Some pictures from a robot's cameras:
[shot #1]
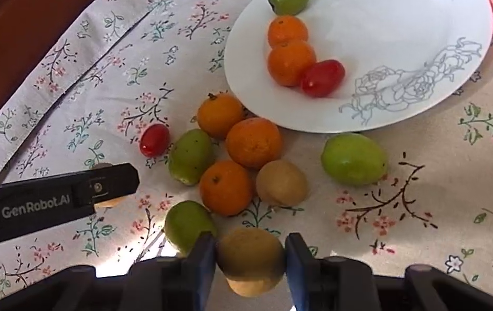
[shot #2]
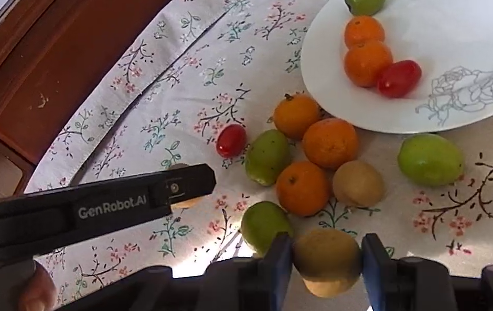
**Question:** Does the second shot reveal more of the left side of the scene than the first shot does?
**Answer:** Yes

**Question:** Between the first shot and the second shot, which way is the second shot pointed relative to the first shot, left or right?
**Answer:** Left

